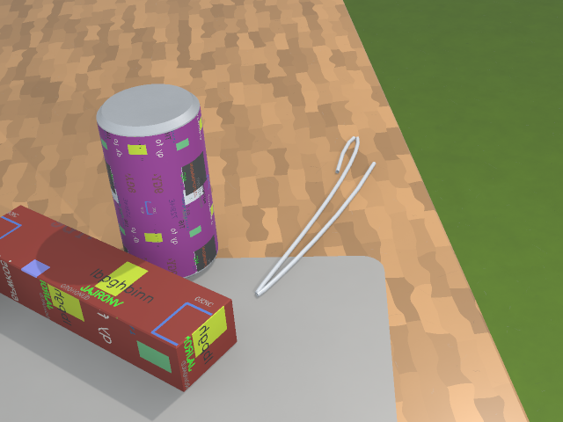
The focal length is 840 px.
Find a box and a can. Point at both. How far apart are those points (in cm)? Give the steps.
Box: at (114, 298), depth ~ 50.8 cm
Can: at (160, 177), depth ~ 52.3 cm
Difference across the image ~ 7.9 cm
Depth difference = 52.3 - 50.8 = 1.5 cm
Straight-line distance = sqrt(difference across the image**2 + depth difference**2) = sqrt(7.9**2 + 1.5**2) = 8.0 cm
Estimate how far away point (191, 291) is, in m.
0.509
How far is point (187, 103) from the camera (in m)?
0.528
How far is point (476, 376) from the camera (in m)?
0.487
